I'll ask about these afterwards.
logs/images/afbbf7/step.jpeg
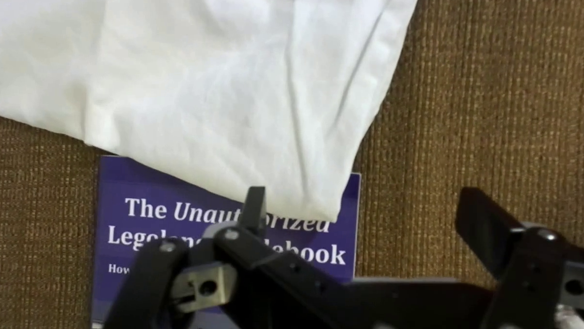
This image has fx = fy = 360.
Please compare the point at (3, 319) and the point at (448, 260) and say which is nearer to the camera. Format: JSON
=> {"answer": "point at (448, 260)"}
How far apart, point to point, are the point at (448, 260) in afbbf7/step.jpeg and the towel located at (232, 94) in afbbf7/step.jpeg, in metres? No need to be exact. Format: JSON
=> {"answer_m": 0.15}
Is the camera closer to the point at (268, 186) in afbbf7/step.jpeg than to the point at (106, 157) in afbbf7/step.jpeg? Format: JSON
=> {"answer": true}
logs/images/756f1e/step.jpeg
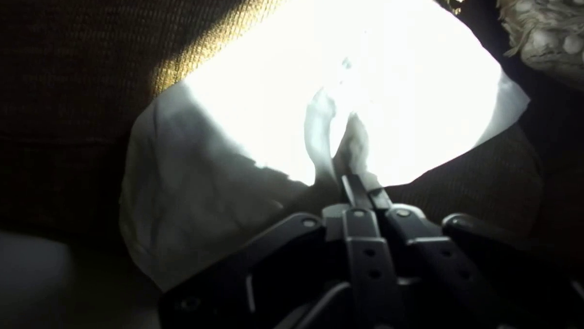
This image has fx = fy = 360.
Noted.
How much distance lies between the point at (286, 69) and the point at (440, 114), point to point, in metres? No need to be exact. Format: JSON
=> {"answer_m": 0.08}
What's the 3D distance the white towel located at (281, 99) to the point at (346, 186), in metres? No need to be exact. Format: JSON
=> {"answer_m": 0.05}
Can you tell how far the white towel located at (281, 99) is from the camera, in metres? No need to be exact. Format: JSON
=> {"answer_m": 0.17}
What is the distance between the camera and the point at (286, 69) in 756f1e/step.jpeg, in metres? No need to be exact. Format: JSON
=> {"answer_m": 0.17}
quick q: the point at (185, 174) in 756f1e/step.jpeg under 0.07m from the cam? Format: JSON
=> {"answer": false}
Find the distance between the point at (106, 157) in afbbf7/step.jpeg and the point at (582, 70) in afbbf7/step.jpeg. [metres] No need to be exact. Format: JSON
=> {"answer_m": 0.27}
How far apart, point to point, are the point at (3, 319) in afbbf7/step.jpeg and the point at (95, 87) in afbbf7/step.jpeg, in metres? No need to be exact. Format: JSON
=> {"answer_m": 0.17}
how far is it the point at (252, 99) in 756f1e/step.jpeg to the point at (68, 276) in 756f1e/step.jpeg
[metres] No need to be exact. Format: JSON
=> {"answer_m": 0.37}
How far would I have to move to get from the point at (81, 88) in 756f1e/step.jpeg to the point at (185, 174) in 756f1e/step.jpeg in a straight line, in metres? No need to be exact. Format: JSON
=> {"answer_m": 0.18}
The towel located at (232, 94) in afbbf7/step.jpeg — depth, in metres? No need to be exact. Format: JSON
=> {"answer_m": 0.19}
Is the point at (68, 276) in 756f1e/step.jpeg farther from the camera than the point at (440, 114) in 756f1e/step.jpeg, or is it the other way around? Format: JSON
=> {"answer": "point at (68, 276) in 756f1e/step.jpeg"}
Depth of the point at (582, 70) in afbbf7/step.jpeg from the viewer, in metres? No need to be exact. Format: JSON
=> {"answer_m": 0.19}
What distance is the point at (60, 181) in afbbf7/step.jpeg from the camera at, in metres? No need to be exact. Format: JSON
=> {"answer_m": 0.23}
